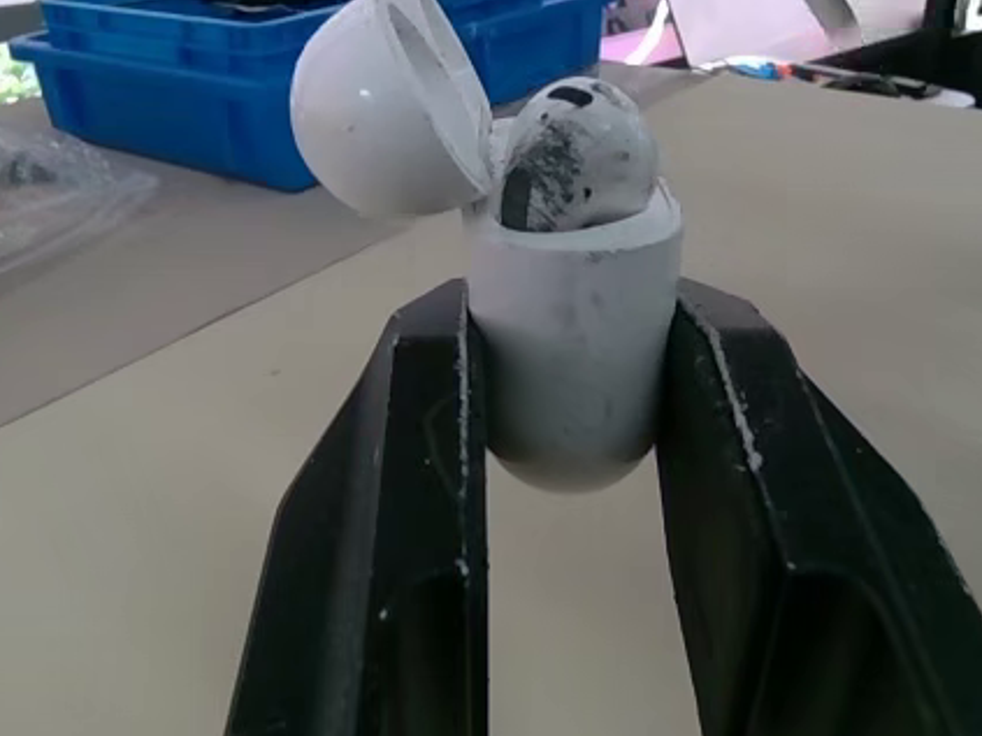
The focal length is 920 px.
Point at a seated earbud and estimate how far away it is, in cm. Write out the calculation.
Location: (572, 152)
Edges: (502, 155), (655, 155)
Size in pixels = 655 - 502 = 153 px
Physical size: about 1.3 cm
Depth = focal length * physical size / size in pixels = 920 * 1.3 / 153 = 7.8 cm
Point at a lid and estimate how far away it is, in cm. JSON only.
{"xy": [391, 94], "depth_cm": 7.3}
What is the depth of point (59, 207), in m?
0.392
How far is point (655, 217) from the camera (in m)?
0.080
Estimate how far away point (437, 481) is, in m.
0.065
